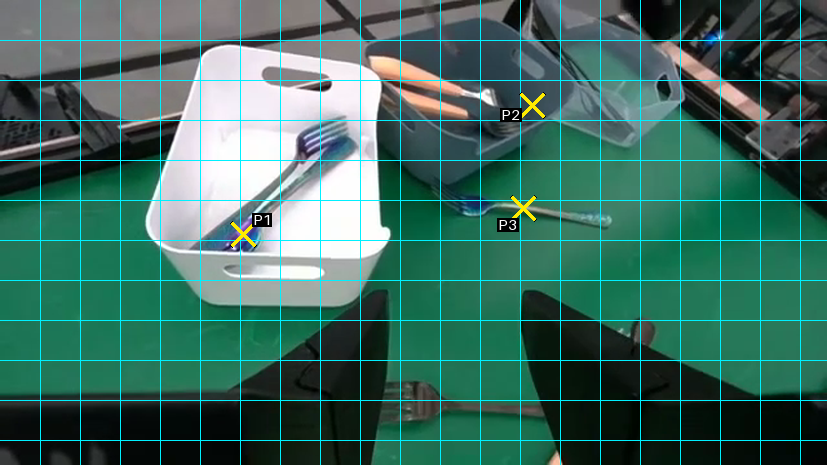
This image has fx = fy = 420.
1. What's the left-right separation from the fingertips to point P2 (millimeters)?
Maybe 116 mm to the right.
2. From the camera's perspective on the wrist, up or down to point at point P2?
Direction: up.
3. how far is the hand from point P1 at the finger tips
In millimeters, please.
approx 228 mm
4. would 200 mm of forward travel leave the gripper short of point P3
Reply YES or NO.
YES
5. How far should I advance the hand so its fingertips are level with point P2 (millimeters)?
Around 396 mm to go.
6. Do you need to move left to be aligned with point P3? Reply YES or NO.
NO
